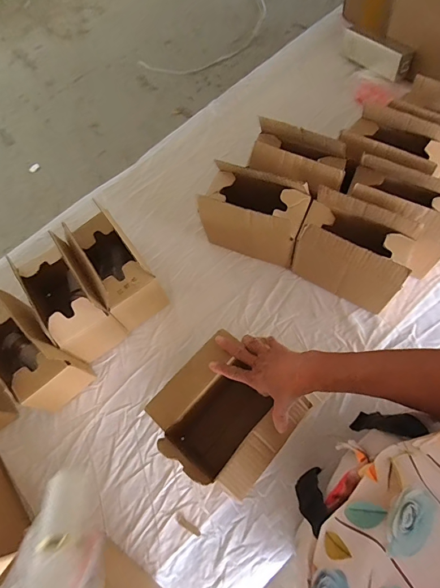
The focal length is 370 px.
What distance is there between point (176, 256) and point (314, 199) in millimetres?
293

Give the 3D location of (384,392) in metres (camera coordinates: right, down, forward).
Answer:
(0.166, 0.100, 0.373)

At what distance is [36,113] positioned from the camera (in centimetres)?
217.9

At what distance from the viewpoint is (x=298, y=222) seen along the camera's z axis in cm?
62.8

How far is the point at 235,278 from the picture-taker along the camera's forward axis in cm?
73.3

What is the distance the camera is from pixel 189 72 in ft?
7.417

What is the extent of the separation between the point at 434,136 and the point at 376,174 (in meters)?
0.133

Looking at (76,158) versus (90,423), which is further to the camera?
(76,158)

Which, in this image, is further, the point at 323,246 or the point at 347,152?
the point at 347,152

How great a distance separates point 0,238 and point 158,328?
1355 millimetres

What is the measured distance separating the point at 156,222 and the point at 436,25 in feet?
2.331

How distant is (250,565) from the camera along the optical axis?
0.555 meters

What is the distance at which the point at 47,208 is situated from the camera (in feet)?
5.887

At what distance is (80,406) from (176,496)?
0.762 feet

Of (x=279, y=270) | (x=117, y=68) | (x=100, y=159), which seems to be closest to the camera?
(x=279, y=270)

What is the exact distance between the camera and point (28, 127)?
6.938 feet

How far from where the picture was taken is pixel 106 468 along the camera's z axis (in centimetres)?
62.4

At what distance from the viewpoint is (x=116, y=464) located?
62.6cm

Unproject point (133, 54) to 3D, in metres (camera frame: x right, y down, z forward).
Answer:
(-0.547, -1.515, 2.335)

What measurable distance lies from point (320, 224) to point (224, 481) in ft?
1.435

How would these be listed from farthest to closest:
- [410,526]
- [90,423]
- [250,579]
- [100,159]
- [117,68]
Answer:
[117,68] → [100,159] → [90,423] → [250,579] → [410,526]

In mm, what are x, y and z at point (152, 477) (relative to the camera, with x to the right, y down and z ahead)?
(-113, 306, 615)

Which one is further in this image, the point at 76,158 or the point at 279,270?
the point at 76,158
